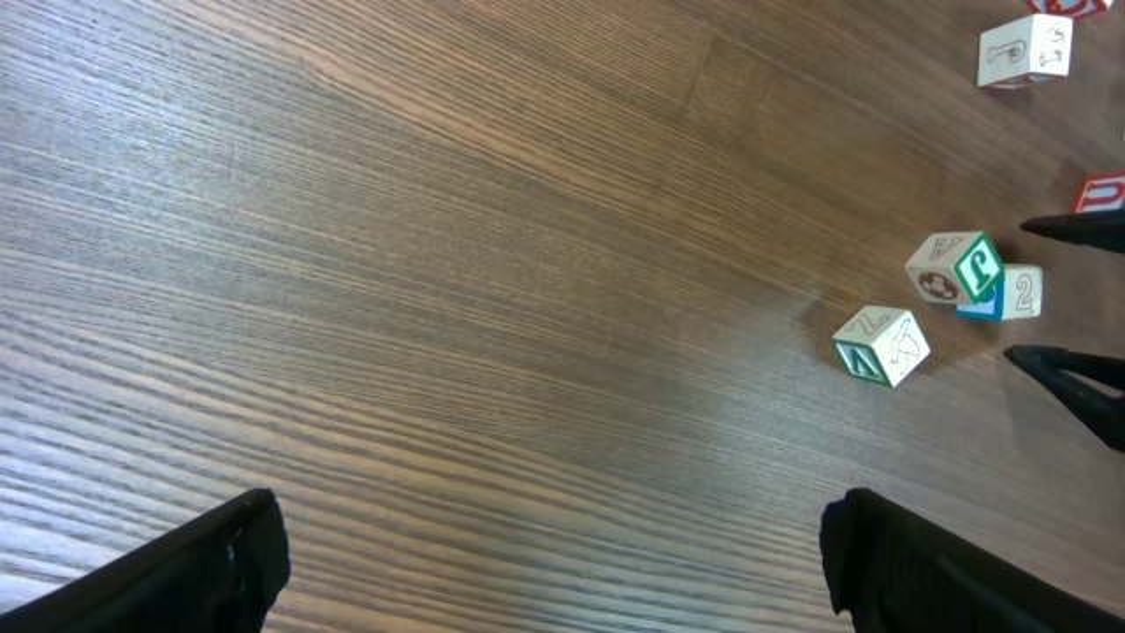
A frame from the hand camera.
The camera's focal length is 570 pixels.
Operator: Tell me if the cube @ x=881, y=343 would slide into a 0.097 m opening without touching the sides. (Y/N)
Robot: Y.
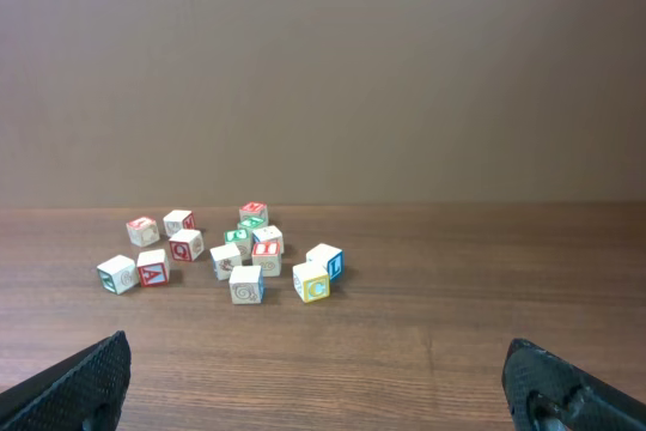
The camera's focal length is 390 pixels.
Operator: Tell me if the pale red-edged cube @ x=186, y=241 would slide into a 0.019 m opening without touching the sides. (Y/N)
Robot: N.
